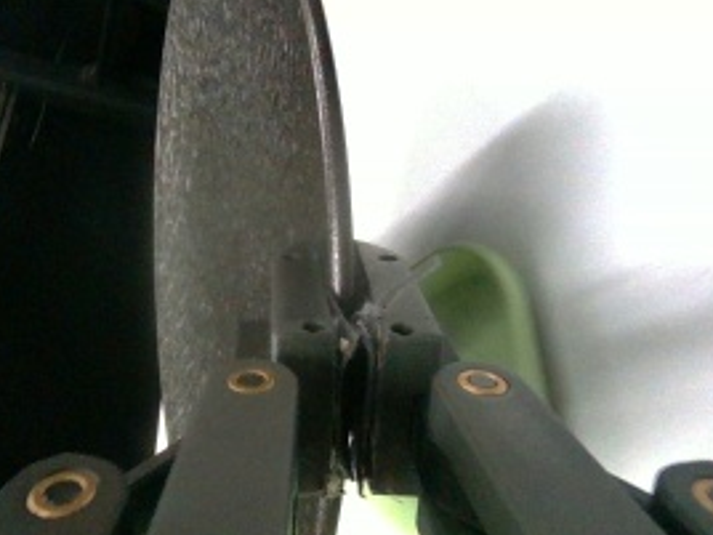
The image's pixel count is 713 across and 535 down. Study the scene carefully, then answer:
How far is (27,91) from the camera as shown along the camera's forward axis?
131.1 cm

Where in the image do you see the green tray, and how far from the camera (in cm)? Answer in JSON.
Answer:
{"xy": [485, 307], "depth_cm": 20.0}

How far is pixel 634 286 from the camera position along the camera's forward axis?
163 millimetres

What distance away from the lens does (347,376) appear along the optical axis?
8.7 centimetres

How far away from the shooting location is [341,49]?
1.227 feet

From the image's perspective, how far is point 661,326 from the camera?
0.509 ft

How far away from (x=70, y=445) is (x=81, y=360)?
0.612 ft

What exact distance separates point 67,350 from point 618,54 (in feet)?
4.271

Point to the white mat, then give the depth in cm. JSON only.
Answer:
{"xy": [618, 107], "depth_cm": 17.8}

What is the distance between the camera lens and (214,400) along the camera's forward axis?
0.068 metres

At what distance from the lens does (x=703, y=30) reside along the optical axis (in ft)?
0.525

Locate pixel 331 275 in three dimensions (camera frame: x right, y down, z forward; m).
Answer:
(-0.005, 0.001, 0.101)

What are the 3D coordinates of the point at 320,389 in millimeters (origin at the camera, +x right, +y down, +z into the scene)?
(-5, 17, 82)

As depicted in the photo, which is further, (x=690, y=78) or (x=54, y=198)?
(x=54, y=198)

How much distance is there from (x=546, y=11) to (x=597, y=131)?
57mm

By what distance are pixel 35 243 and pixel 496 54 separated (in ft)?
4.266

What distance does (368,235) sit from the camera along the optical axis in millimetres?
297

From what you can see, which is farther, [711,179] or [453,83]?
[453,83]

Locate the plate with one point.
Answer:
[246,187]

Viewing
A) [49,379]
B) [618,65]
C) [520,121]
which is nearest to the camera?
[618,65]
